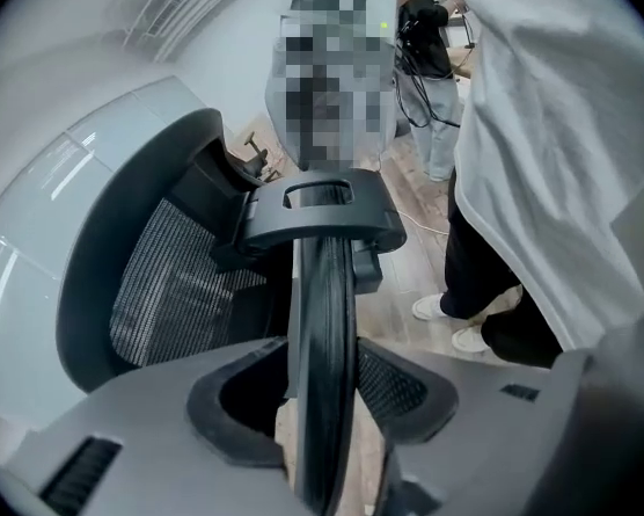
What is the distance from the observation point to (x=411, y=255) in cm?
92.0

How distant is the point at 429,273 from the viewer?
83.6 centimetres

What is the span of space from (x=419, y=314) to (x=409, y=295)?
0.389 ft

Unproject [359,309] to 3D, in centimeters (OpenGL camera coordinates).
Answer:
(20.6, -28.0, -92.6)

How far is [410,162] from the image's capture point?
1239 mm

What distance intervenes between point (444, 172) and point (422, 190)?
20.8 centimetres

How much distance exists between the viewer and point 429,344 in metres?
0.68

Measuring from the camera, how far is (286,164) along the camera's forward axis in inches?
95.57

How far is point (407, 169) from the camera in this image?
1.22m

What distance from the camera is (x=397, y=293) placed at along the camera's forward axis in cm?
86.9

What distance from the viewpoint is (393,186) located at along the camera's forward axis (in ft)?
3.96

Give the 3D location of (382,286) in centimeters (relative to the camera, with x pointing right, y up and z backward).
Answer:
(33.3, -15.9, -92.1)

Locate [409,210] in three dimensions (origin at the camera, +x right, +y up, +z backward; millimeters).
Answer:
(573, 312, -1054)

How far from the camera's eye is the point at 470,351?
569 millimetres
